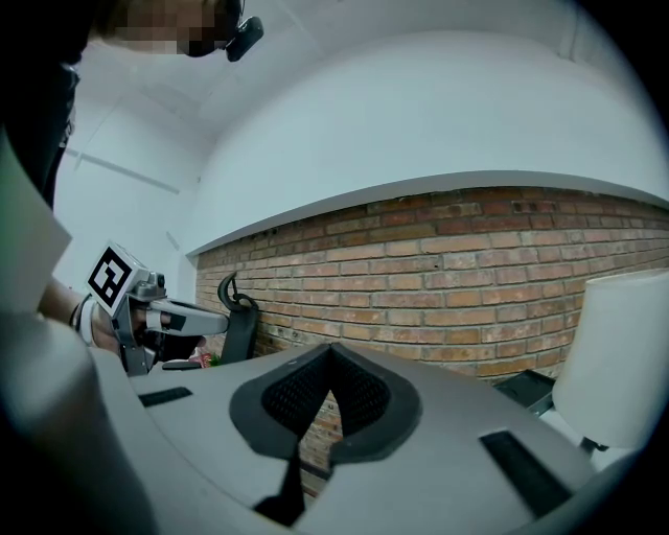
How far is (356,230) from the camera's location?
0.616 m

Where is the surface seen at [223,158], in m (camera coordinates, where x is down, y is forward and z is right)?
(-1.061, 1.200, -1.065)

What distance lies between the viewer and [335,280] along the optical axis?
0.630m

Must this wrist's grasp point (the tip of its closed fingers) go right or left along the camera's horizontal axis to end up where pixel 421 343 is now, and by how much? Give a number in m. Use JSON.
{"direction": "right", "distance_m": 0.301}

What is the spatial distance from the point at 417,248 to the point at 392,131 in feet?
1.391

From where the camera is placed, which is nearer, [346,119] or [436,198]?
[436,198]

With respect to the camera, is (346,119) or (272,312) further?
(272,312)

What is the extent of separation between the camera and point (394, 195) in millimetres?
502

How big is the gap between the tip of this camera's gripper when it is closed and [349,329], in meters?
0.506

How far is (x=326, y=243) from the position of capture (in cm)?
67.2

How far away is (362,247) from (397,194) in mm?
227

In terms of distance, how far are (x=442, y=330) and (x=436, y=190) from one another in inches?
17.95

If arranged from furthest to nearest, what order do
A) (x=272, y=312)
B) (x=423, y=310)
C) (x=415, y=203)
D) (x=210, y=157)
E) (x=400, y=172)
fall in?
(x=210, y=157) > (x=272, y=312) > (x=415, y=203) > (x=423, y=310) > (x=400, y=172)

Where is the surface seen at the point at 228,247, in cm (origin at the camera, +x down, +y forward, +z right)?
(-14.8, 110.1, -79.9)

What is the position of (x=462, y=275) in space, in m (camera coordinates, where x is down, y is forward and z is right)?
(0.029, 0.421, 0.415)

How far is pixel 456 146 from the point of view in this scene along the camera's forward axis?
0.336 meters

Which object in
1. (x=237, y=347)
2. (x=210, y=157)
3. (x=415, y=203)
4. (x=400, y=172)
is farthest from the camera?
(x=210, y=157)

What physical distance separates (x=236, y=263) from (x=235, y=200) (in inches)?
16.70

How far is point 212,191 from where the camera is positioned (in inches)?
44.74

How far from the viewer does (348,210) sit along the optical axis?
2.116 feet

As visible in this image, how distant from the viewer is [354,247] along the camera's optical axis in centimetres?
61.0

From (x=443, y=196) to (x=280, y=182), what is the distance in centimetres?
67.4

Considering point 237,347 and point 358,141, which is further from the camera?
point 237,347

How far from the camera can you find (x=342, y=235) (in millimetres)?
643

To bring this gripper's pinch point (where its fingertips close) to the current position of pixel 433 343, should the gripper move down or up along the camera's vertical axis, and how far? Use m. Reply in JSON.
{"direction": "down", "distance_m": 0.195}

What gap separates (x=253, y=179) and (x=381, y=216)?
0.738 m

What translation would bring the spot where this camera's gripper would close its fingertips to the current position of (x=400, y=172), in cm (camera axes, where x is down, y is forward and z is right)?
(-33.2, 30.6, 21.3)
